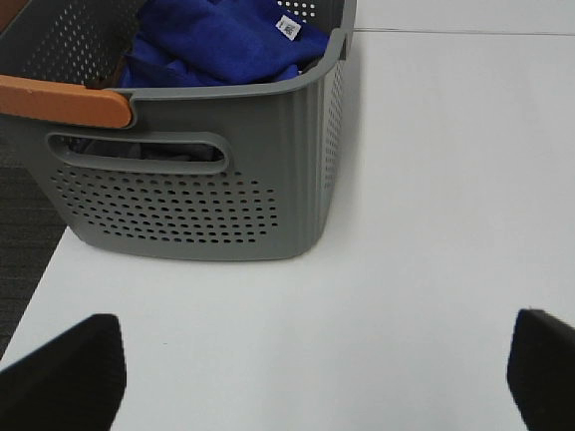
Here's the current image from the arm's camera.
<question>up or down in the cam view to aim at the royal-blue plush towel at x=215, y=42</question>
<answer>up</answer>
<question>fingers -> the orange handle at x=63, y=100: lateral, vertical, depth?</question>
<answer>left: 14.4 centimetres, up: 3.4 centimetres, forward: 19.3 centimetres</answer>
<question>left or right of the gripper, the grey perforated basket at x=198, y=191?</question>
<answer>left</answer>
<question>How far in the gripper's pointing direction does the grey perforated basket at x=198, y=191 lie beyond the fingertips?</question>
<answer>23.8 centimetres</answer>
<question>How much approach distance remains between the fingertips and the royal-blue plush towel at x=215, y=42?</question>
<answer>41.1 centimetres</answer>
